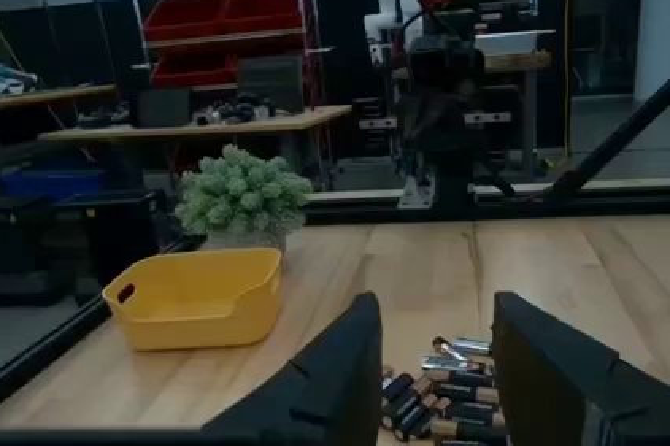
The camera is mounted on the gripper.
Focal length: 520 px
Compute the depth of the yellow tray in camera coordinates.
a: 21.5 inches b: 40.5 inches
a: 21.5 inches
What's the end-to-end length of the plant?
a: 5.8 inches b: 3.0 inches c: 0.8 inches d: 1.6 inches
a: 5.8 inches
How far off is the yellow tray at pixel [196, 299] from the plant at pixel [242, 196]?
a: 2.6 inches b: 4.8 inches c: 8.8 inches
b: 4.8 inches
